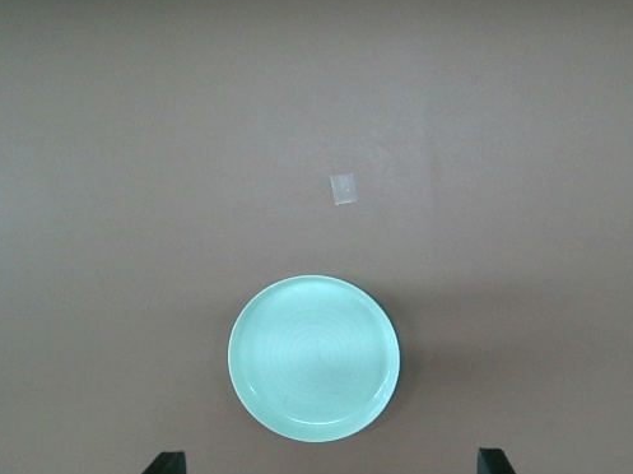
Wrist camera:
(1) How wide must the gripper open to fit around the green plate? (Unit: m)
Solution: 0.184
